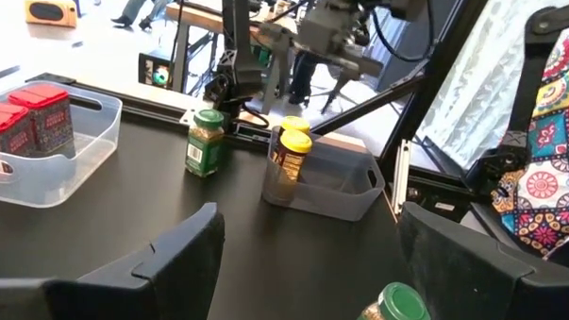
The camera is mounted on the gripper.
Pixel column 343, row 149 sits 0.617 meters from the camera.
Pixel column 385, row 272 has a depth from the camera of 0.447 meters.
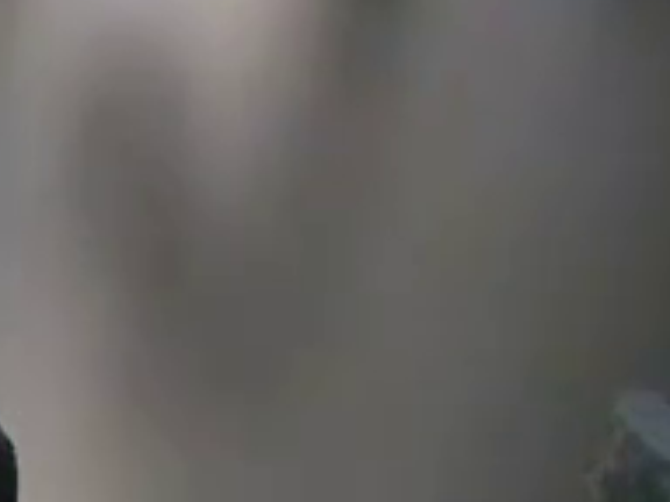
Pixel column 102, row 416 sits 0.300 meters from the camera.
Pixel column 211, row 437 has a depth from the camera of 0.301 meters.
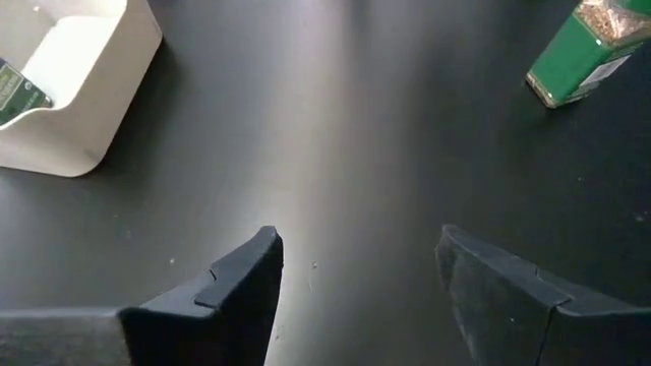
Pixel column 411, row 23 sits 0.346 meters from the camera.
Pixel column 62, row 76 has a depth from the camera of 0.325 meters.
